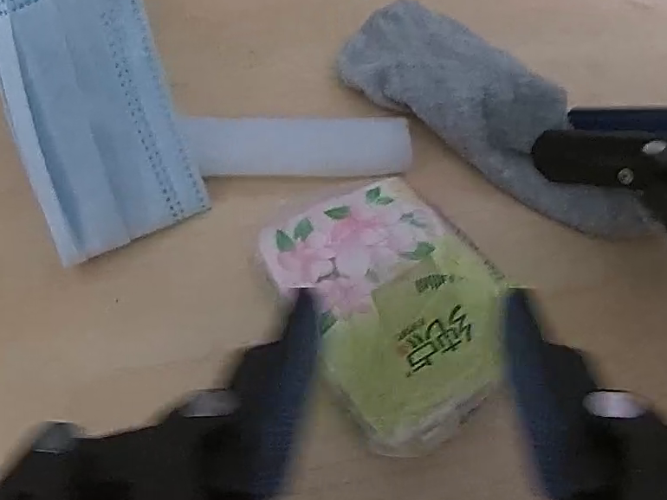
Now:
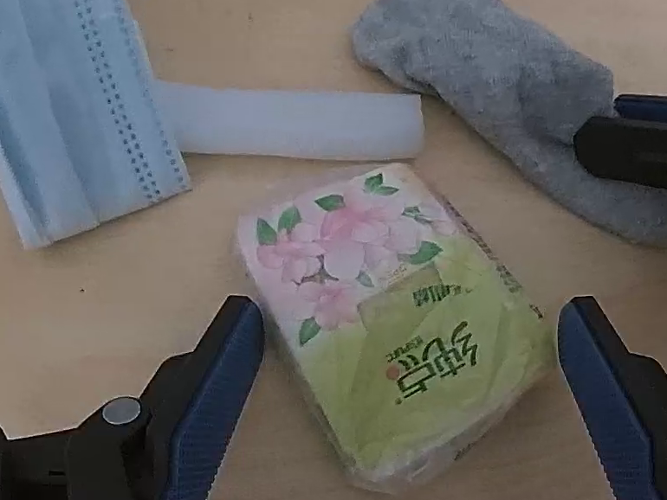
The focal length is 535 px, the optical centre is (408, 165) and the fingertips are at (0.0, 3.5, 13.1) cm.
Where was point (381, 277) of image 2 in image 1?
[386, 272]
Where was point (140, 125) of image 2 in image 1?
[167, 152]
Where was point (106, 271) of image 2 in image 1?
[136, 284]
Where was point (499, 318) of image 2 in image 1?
[488, 302]
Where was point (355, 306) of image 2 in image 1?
[366, 298]
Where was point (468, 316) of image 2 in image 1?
[462, 300]
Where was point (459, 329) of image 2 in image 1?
[455, 311]
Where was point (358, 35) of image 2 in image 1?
[343, 61]
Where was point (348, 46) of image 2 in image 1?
[335, 71]
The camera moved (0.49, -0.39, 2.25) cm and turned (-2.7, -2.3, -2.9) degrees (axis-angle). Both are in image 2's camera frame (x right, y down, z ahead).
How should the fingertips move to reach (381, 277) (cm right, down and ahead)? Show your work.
Match in image 1: (386, 272)
Lens distortion: small
Corrected for the turn = (386, 272) rotated by (2.7, 2.3, 2.9) degrees = (403, 245)
Disparity in y = 245 - 277 = -32 px
Pixels from centre = 245 - 165 = 80 px
Depth = (focal length · move down - pixels from centre · move ahead) / disparity = (535 · (-0.39) - 80 · 2.25) / (-32) = (-208.65 - 180) / (-32) = -388.65 / (-32) = 12.1 cm
Right of the camera = (x - centre x) · depth / focal length = (381 - 408) · 12.1 / 535 = -0.6 cm
Down from the camera = (y - centre y) · depth / focal length = (277 - 165) · 12.1 / 535 = 2.5 cm
From the fingertips = (right, down, depth) - fingertips = (-0.6, 2.5, 12.1) - (0.0, 3.5, 13.1) = (-0.6, -1.0, -1.0) cm
Between the fingers? maybe
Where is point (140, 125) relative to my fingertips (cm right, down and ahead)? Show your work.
Match in image 1: (167, 152)
Lens distortion: too large to triangulate
Depth by eye ≈ 12.5 cm
Right of the camera ≈ -6.9 cm
Down from the camera ≈ -1.0 cm
From the fingertips = (right, down, depth) - fingertips = (-6.9, -1.0, 12.5) - (0.0, 3.5, 13.1) = (-6.9, -4.5, -0.6) cm
Between the fingers? no
